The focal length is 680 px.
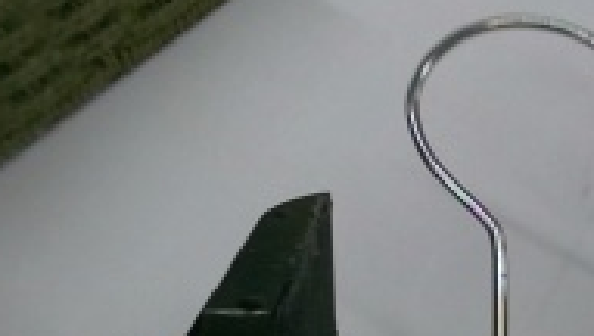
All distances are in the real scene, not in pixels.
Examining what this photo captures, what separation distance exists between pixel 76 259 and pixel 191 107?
68mm

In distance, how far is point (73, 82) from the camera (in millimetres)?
265

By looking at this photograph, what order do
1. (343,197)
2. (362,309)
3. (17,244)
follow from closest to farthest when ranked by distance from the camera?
1. (362,309)
2. (343,197)
3. (17,244)

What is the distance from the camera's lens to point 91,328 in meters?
0.206

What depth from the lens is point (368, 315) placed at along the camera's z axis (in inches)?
7.24

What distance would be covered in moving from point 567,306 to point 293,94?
0.124m

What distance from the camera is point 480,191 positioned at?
7.88 inches

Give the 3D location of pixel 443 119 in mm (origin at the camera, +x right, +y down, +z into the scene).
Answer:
(49, -16, 222)

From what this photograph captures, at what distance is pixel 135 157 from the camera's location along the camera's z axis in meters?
0.249

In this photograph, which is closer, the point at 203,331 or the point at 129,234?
the point at 203,331

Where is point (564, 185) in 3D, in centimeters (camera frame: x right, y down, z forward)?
(8.0, 0.5, 19.3)

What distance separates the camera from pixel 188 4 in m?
0.281

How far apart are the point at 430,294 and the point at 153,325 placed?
0.080m

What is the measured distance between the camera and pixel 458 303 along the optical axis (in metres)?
0.179

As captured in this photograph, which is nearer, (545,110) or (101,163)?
(545,110)

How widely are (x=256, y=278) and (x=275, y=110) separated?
6.67 inches

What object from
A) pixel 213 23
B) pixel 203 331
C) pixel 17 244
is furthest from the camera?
pixel 213 23

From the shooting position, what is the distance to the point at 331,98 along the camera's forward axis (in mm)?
242

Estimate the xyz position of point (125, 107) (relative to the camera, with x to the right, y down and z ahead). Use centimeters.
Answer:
(-6.1, -2.2, 26.7)

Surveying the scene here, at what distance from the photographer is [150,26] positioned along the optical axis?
275 mm

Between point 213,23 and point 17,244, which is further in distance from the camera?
point 213,23

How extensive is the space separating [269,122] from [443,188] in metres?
0.069

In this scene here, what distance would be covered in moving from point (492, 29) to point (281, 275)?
18.8cm
